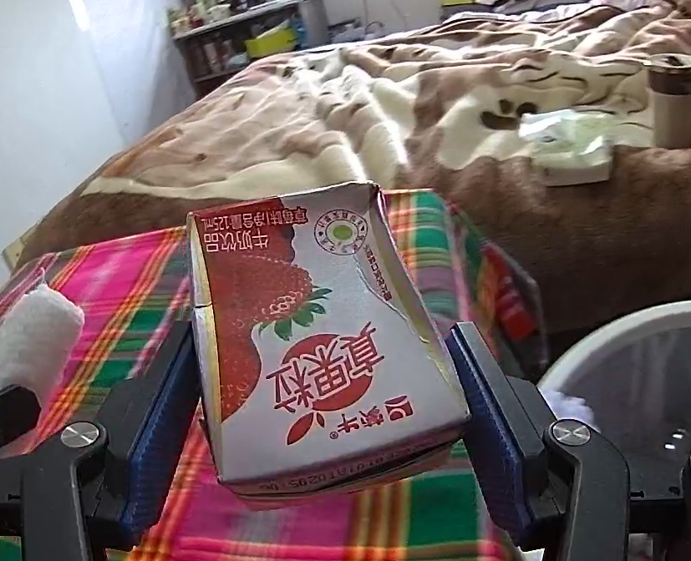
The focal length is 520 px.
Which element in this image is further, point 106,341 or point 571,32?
point 571,32

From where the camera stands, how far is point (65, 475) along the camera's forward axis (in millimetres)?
67

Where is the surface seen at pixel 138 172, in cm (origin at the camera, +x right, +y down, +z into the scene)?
(-37.0, -18.7, 85.6)

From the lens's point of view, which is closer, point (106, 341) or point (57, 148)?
point (106, 341)

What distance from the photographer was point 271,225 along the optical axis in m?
0.124

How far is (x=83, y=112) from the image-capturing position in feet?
5.586

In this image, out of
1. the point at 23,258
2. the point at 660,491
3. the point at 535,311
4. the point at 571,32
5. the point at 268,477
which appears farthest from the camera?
the point at 571,32

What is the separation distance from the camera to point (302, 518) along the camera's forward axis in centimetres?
25.5

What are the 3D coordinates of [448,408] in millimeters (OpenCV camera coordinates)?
(20, 25, 95)

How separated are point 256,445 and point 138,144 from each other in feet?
3.397

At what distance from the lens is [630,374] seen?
306 millimetres

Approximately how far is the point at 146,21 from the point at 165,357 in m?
2.473

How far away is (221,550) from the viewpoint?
0.244m

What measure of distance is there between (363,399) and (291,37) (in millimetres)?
2443

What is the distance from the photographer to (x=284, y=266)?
0.117 meters

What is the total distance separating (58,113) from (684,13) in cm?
202.3

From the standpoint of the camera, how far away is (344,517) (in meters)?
0.251

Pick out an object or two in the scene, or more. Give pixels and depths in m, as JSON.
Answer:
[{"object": "tissue wad", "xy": [26, 342], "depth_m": 0.165}, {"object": "strawberry milk carton", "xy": [322, 346], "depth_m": 0.105}]
